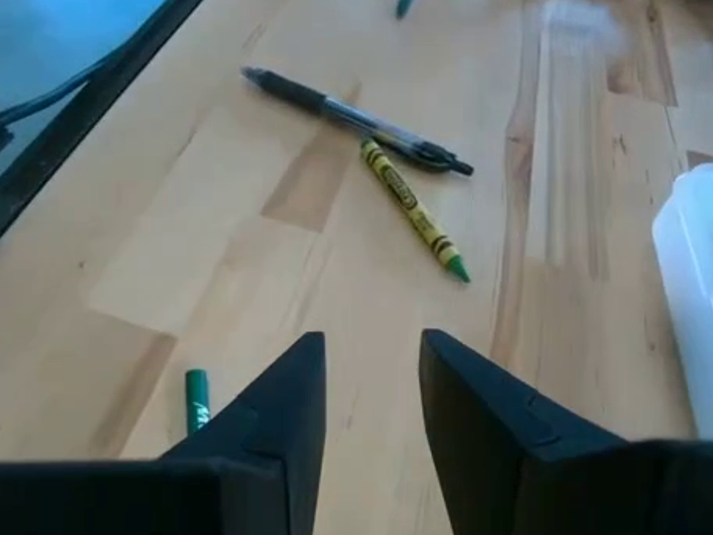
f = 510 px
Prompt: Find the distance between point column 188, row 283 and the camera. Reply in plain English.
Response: The camera sees point column 188, row 283 at a depth of 208 mm.

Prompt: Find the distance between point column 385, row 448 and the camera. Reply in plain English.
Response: The camera sees point column 385, row 448 at a depth of 182 mm.

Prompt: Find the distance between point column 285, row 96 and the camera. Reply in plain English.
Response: The camera sees point column 285, row 96 at a depth of 278 mm.

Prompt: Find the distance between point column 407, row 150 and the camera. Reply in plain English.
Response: The camera sees point column 407, row 150 at a depth of 264 mm.

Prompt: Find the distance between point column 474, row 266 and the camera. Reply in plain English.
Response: The camera sees point column 474, row 266 at a depth of 234 mm.

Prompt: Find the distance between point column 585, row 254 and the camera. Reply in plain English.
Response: The camera sees point column 585, row 254 at a depth of 248 mm.

